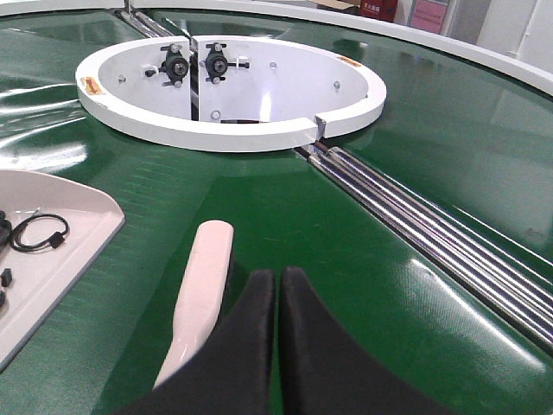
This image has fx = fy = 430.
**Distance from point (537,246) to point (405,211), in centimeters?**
16.8

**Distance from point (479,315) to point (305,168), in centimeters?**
32.4

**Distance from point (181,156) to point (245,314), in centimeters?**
59.1

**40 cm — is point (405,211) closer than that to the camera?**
No

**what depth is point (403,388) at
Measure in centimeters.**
6.4

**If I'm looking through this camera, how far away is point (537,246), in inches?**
21.9

